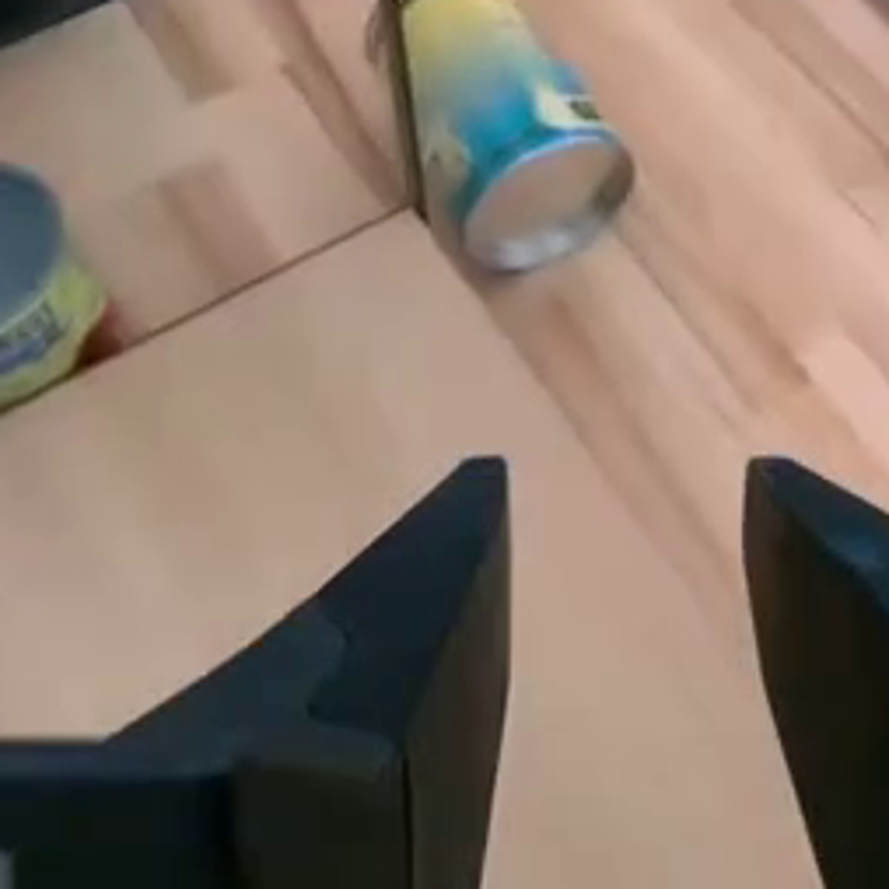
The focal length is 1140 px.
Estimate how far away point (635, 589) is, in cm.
33.6
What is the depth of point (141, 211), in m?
0.45
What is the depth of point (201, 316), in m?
0.40
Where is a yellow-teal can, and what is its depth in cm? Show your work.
Pixel: (512, 110)
Edge pixels: (417, 166), (570, 68)
Size in pixels = √((570 - 417)² + (166 - 68)²) = 182 px
Physical size ≈ 6.5 cm
Distance = focal length × physical size / size in pixels = 1140 × 6.5 / 182 = 40.7 cm
